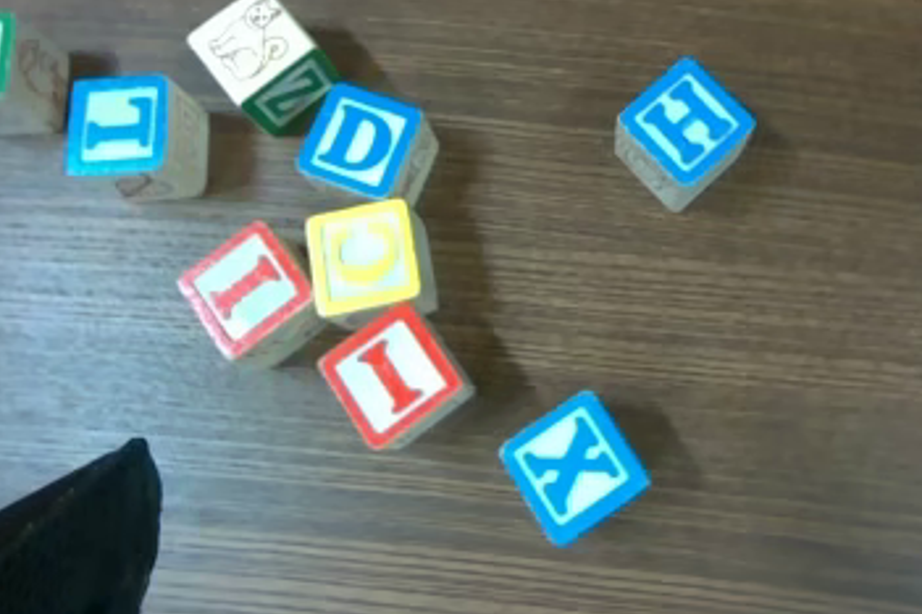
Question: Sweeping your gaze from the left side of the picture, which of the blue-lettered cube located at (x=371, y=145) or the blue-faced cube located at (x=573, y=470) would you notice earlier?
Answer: The blue-lettered cube.

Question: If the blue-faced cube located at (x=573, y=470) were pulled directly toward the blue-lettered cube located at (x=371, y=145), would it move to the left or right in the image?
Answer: Left.

